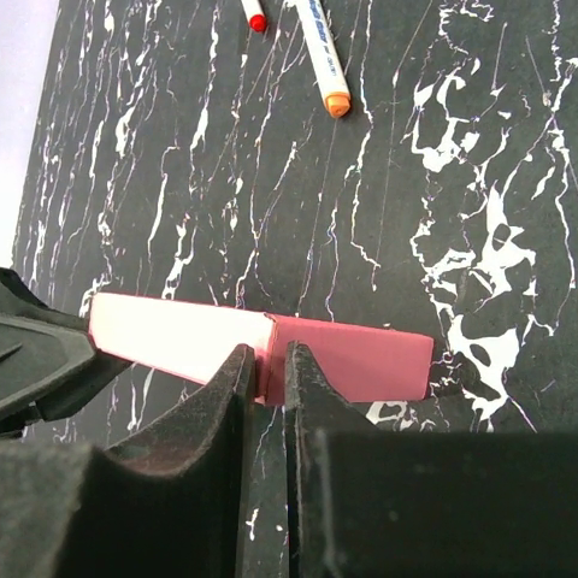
Is the marker located at <328, 66> leftward or rightward of the gripper? Answer in JSON. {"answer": "right"}
How far must I push the gripper forward so the fingertips line up with the marker located at <328, 66> in m? A rough figure will do. Answer in JSON. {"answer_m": 0.16}
